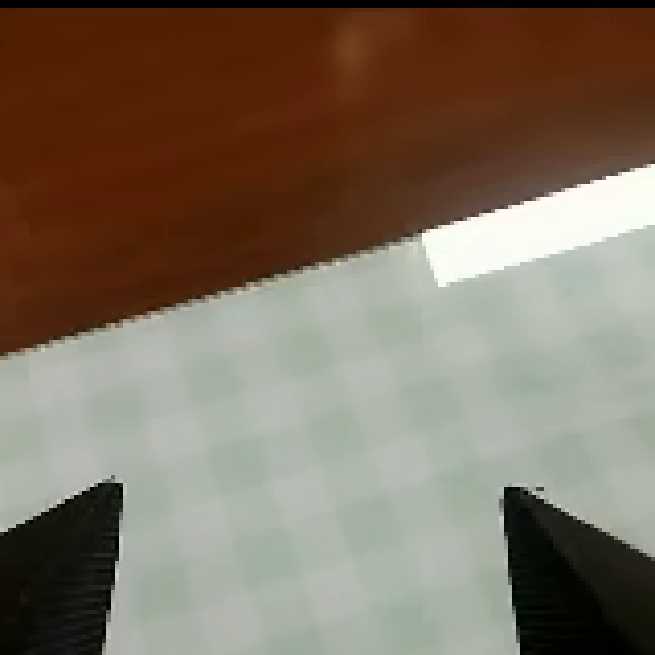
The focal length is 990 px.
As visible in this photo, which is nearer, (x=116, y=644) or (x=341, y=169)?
(x=116, y=644)

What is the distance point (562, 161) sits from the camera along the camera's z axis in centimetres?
84.1

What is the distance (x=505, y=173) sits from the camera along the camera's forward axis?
2.730ft

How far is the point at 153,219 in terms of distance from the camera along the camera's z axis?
0.775m

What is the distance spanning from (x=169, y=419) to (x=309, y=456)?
111 millimetres

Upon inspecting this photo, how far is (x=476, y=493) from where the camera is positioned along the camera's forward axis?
70.4 cm

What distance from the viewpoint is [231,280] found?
832 millimetres

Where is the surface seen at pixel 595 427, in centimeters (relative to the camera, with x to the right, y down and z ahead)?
(19.8, 7.4, 72.6)

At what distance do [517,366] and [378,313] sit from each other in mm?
117

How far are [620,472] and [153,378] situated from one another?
357mm

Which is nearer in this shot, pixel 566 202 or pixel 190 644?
pixel 190 644

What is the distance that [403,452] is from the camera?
0.723m

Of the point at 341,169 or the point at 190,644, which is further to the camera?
the point at 341,169

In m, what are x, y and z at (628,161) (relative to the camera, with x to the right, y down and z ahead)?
(0.261, -0.144, 0.860)

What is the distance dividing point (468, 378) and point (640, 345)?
0.136 meters

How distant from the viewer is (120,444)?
2.414 ft

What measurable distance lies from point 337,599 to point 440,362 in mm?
201

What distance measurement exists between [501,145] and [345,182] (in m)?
0.132

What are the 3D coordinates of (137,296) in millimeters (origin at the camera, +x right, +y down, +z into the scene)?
(-158, -25, 817)

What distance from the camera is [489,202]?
846 millimetres

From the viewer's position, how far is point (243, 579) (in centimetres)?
67.8
